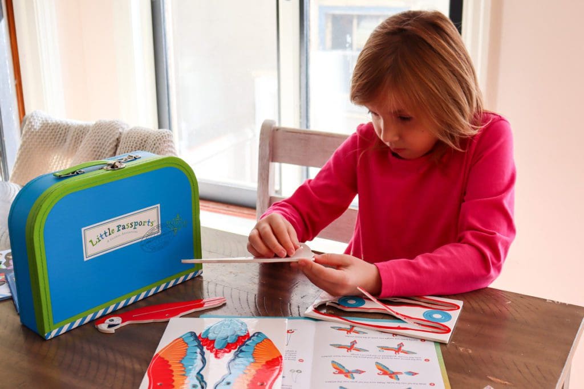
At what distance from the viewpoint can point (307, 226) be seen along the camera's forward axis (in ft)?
3.91

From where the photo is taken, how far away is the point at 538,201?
5.04 feet

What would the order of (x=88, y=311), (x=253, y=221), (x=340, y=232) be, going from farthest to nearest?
(x=253, y=221)
(x=340, y=232)
(x=88, y=311)

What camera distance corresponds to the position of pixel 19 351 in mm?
763

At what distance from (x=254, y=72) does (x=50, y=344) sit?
5.03ft

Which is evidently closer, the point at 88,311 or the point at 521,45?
the point at 88,311

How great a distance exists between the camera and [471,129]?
103cm

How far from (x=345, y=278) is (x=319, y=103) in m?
1.28

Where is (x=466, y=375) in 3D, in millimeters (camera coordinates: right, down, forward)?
(200, 208, 685)

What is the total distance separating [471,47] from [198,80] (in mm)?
1132

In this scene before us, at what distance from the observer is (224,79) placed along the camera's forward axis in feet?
7.32

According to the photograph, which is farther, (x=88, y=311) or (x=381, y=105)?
(x=381, y=105)

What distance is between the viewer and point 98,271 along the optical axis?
2.74 ft

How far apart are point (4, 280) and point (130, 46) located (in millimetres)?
1503

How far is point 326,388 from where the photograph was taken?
2.17ft

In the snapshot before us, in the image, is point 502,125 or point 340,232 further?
point 340,232

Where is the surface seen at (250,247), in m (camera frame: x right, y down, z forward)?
(-0.07, 0.09, 1.00)

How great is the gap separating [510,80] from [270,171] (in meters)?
0.67

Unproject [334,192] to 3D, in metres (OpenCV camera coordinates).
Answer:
(0.09, 0.00, 1.21)

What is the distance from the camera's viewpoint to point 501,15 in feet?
4.86

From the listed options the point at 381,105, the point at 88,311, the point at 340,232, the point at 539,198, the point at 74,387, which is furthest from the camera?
the point at 539,198

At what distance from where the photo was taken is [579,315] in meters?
0.82

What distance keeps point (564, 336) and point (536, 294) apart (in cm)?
87
